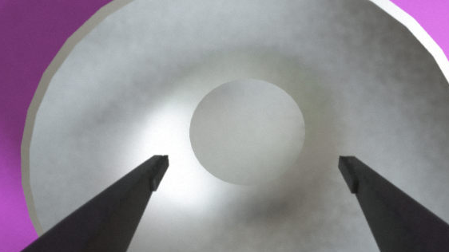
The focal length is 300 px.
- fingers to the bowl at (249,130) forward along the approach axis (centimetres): 5.6
